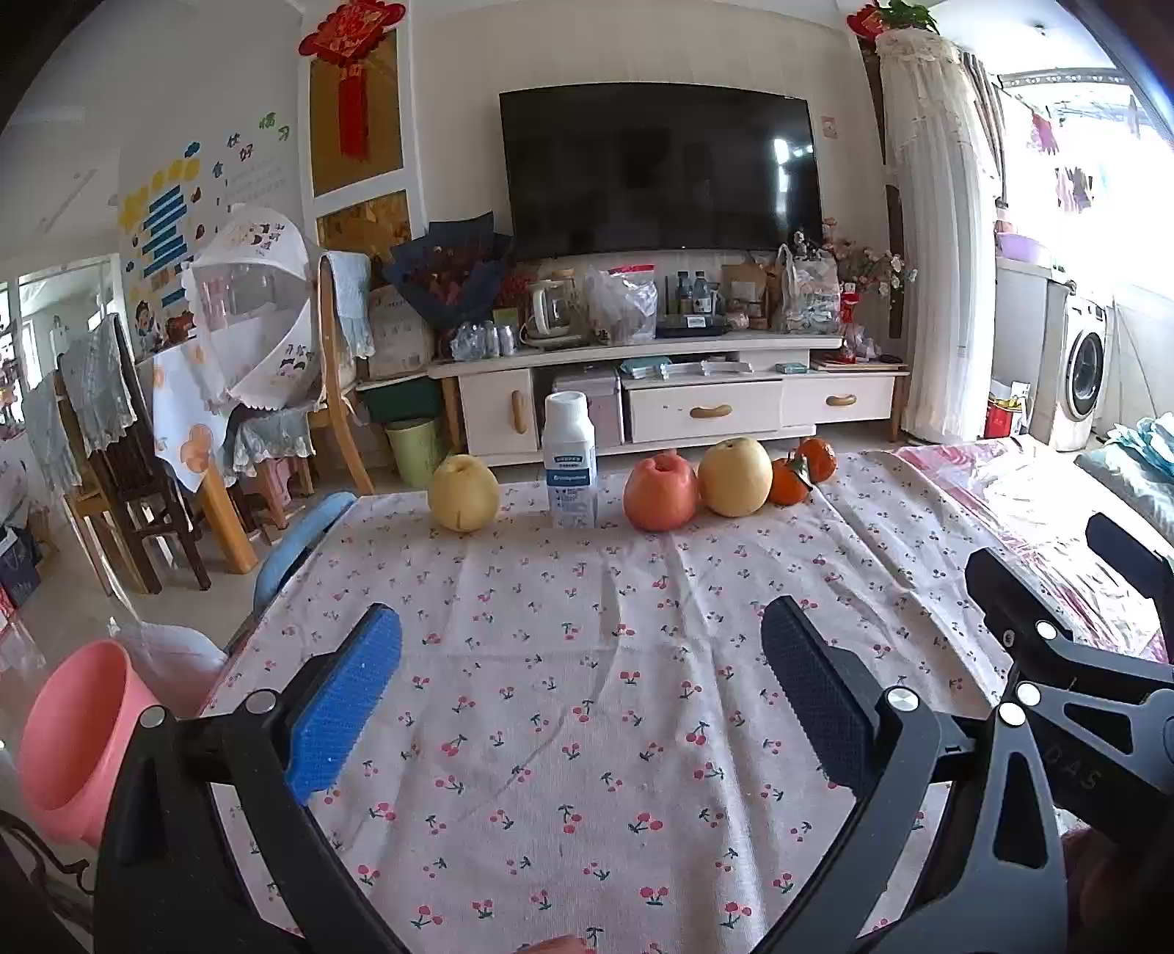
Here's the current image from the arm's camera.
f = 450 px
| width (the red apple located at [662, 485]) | 77 millimeters |
